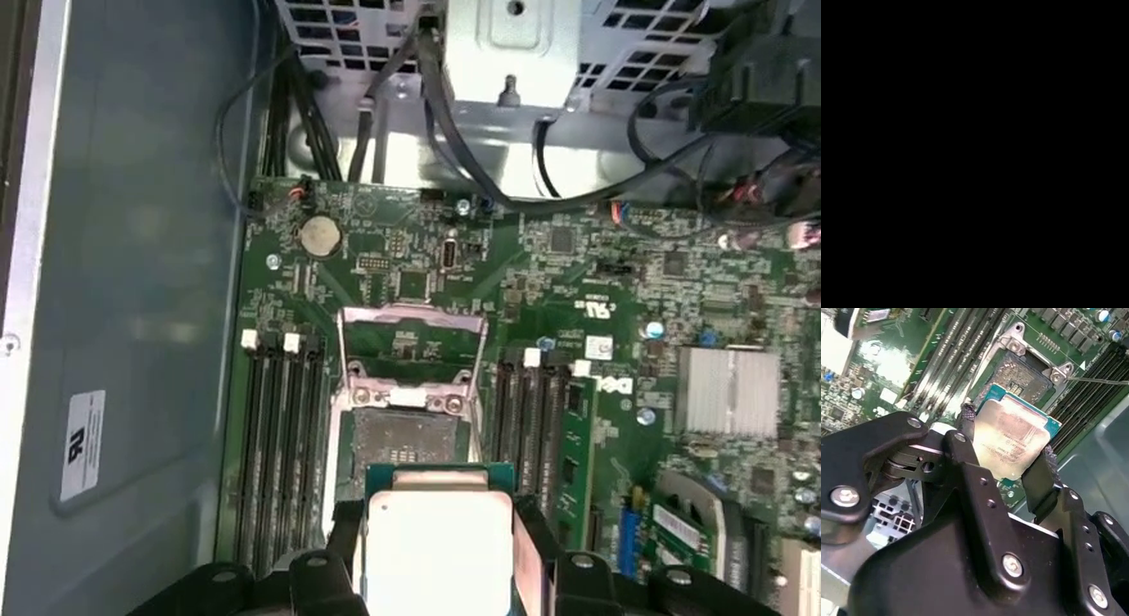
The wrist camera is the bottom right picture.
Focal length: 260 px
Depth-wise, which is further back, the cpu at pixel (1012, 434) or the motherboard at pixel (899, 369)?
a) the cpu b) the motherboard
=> b)
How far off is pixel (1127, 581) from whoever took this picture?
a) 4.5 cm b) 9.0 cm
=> b)
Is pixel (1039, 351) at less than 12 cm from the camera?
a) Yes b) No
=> b)
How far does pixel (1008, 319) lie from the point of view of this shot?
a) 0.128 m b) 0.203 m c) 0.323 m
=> b)
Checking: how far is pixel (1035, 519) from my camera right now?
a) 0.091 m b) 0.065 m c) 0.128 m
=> c)
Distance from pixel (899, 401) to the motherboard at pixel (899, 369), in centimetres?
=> 3.2 cm
